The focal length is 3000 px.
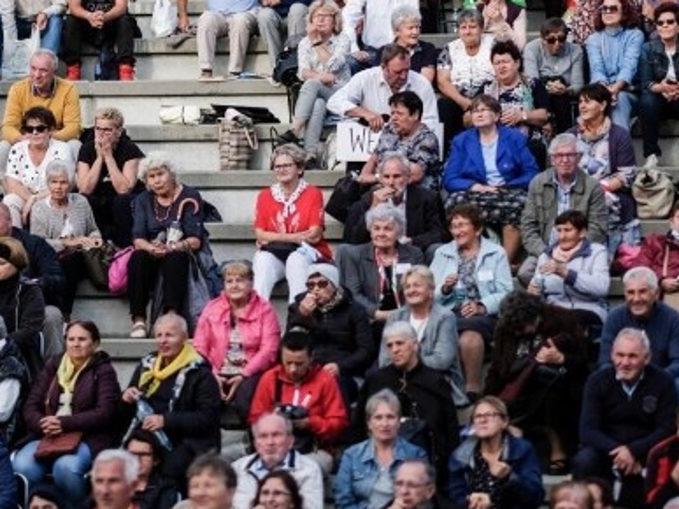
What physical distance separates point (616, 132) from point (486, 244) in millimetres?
1595

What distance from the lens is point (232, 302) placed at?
630 inches

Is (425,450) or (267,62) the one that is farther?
(267,62)

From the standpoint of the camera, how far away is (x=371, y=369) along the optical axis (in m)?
15.4

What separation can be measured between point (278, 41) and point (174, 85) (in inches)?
29.6

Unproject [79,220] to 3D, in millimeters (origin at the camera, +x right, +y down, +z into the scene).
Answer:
(-1502, -198, 17346)

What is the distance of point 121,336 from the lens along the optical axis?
56.8 feet

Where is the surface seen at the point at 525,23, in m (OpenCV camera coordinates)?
(1.21, -1.51, 19.66)

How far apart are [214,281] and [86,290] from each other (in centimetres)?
81

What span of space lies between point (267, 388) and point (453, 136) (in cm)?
358

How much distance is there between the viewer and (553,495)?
45.8 ft

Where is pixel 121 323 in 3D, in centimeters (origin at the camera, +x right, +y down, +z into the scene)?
(-125, 40, 1730)

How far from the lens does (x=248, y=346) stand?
15.9 metres

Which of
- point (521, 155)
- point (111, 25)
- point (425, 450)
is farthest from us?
point (111, 25)

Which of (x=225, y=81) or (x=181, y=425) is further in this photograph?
(x=225, y=81)

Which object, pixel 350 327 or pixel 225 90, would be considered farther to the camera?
pixel 225 90

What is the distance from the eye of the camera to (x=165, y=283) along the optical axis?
16841 mm

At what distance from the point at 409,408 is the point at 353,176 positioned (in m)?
2.84

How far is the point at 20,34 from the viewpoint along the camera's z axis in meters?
20.8

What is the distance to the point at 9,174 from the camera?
18.1 meters

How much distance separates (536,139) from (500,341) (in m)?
2.97

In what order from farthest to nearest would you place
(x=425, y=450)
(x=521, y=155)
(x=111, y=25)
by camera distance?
1. (x=111, y=25)
2. (x=521, y=155)
3. (x=425, y=450)

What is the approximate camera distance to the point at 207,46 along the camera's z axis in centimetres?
2010
